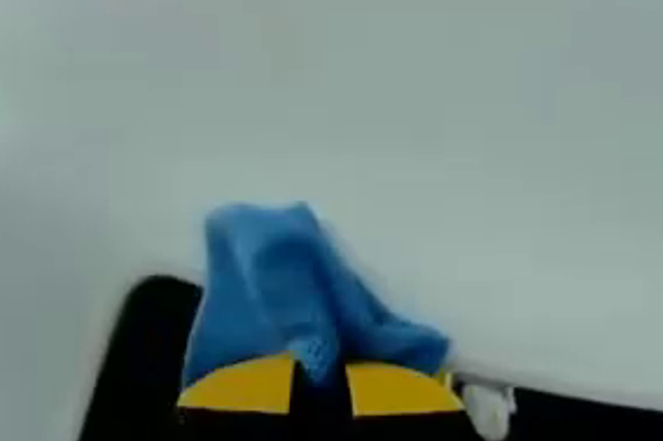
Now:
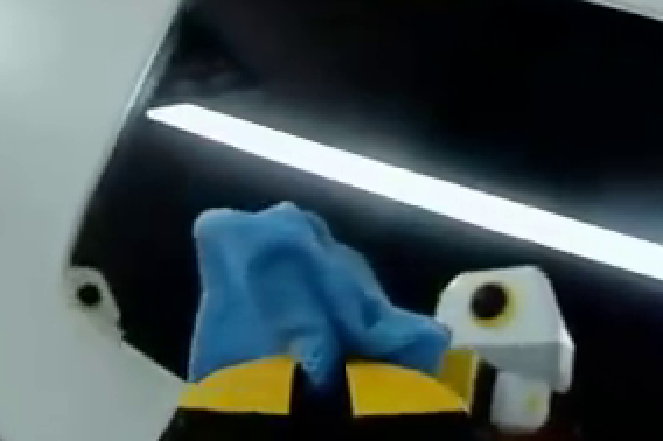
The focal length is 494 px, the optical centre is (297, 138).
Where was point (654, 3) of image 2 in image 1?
out of view
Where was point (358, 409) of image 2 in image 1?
on the gripper
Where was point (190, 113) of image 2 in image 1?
out of view
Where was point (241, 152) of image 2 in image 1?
out of view
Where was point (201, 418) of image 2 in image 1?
on the gripper
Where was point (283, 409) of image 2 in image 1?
on the gripper
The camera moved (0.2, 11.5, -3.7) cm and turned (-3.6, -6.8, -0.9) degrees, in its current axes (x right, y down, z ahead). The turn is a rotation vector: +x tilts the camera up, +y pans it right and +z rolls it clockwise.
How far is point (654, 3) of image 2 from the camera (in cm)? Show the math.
Same point in image 1: out of view, so can't triangulate
Depth by eye: about 13.1 cm
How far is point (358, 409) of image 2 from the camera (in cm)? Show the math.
Same point in image 1: it moves with the camera, so can't triangulate
Depth by eye: about 8.6 cm
